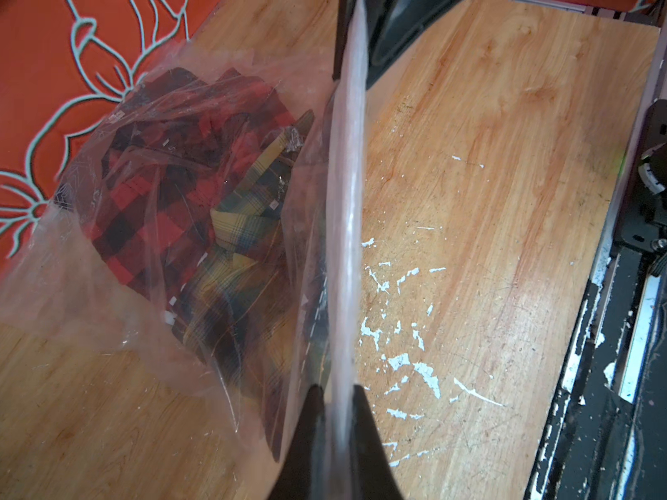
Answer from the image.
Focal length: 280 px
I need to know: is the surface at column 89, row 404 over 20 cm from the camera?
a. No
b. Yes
b.
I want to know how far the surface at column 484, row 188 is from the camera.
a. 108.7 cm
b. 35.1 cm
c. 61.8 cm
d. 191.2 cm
b.
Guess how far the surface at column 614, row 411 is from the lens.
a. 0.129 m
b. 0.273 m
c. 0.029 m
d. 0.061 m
b.
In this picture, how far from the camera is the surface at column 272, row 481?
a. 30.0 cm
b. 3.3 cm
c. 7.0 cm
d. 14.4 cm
a.
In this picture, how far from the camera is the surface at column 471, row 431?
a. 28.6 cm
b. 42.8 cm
a.
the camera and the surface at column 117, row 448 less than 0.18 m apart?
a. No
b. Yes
a.
